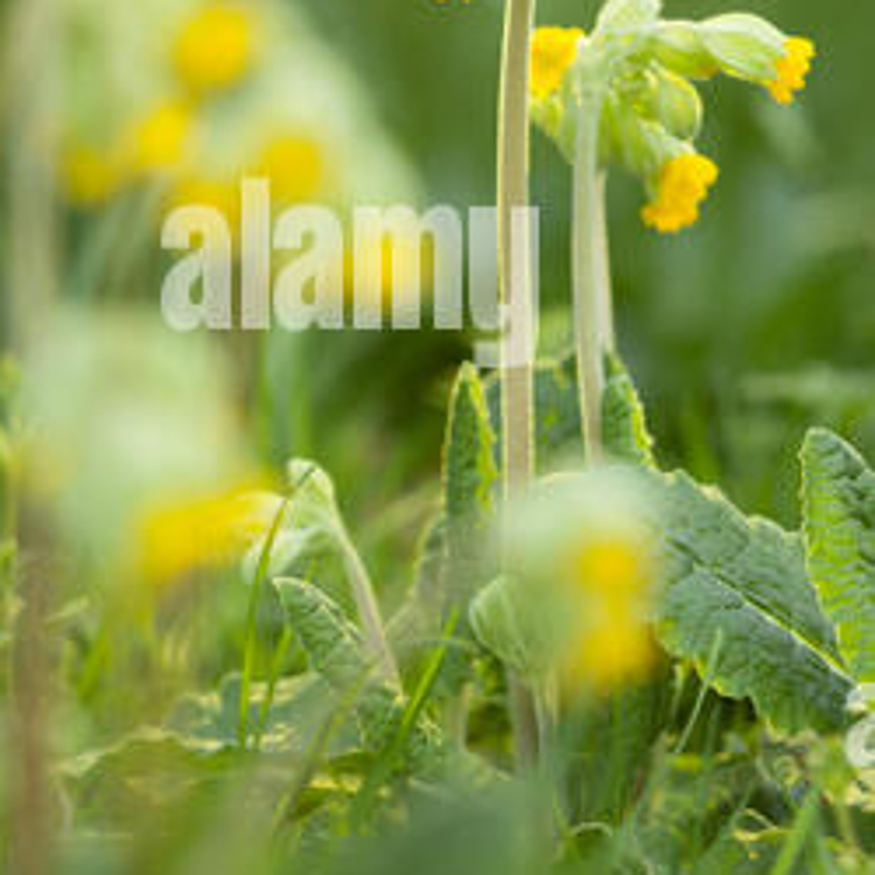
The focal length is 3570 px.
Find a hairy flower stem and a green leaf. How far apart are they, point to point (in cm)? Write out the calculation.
Hairy flower stem: pixel (512, 211), depth ≈ 53.8 cm
Green leaf: pixel (747, 610), depth ≈ 55.9 cm
Difference in the image plane ≈ 7.2 cm
Depth difference = 55.9 - 53.8 = 2.1 cm
Straight-line distance = √(difference in the image plane² + depth difference²) = √(7.2² + 2.1²) = 7.5 cm
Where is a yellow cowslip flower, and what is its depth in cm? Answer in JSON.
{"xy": [610, 610], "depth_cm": 49.6}
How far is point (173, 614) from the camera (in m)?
0.65
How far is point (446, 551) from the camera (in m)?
0.59
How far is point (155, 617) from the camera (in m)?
0.65
